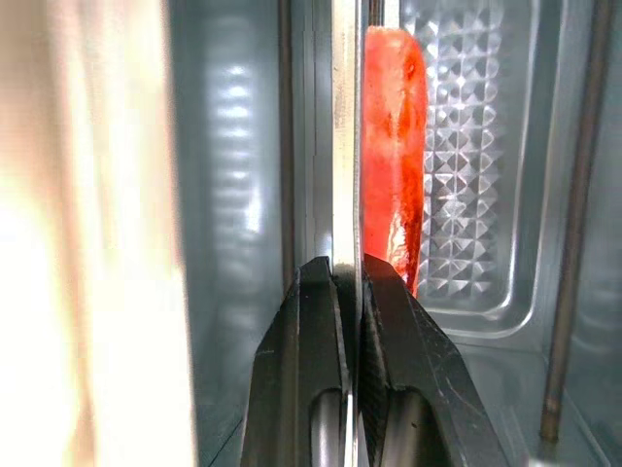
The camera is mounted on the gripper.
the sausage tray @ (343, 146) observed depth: 7.3 centimeters.
